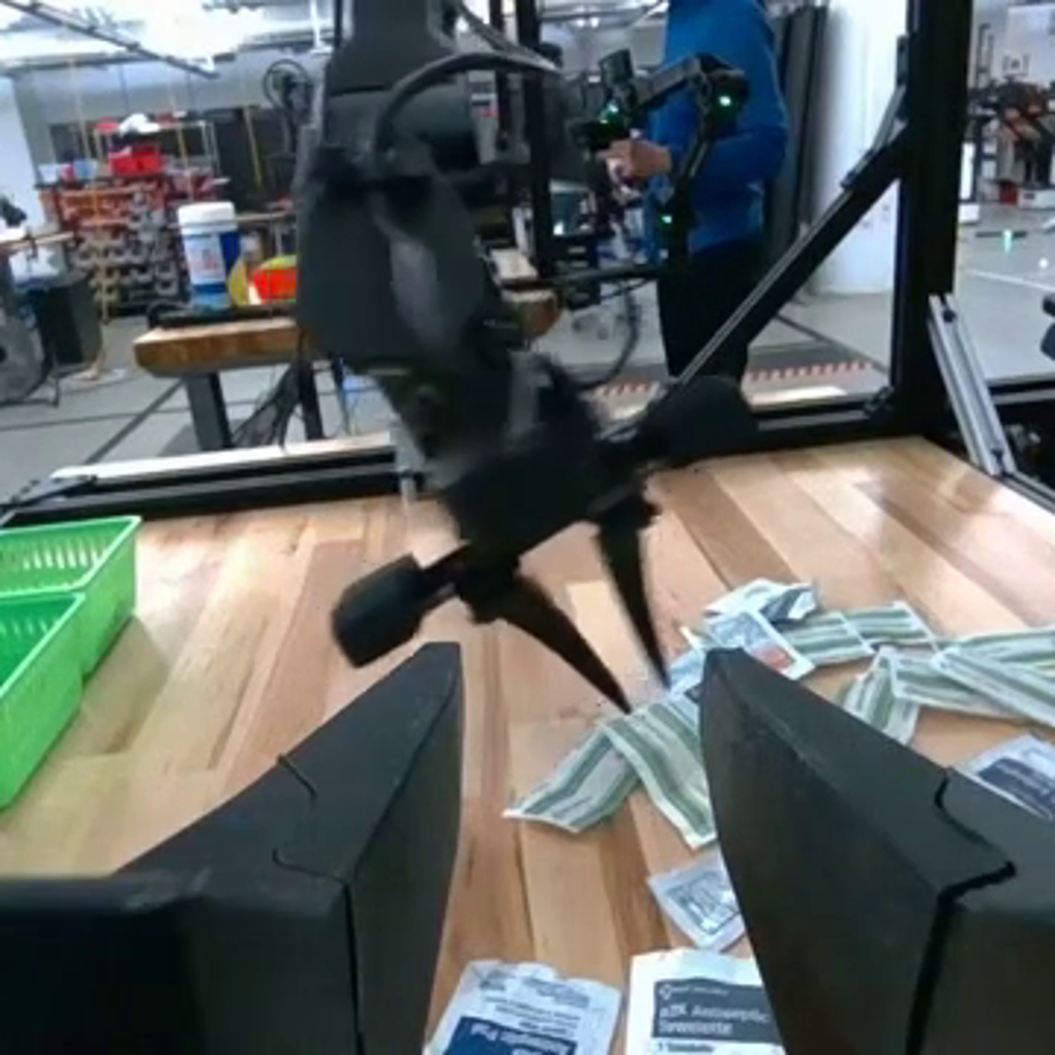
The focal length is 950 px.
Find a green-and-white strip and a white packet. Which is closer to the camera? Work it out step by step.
Green-and-white strip: pixel (587, 786), depth ≈ 39.2 cm
White packet: pixel (523, 1009), depth ≈ 29.2 cm
Compare the depths: 29.2 < 39.2
Closer to the camera: white packet
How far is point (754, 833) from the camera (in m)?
0.09
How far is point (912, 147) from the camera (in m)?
0.70
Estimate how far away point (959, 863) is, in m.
0.06
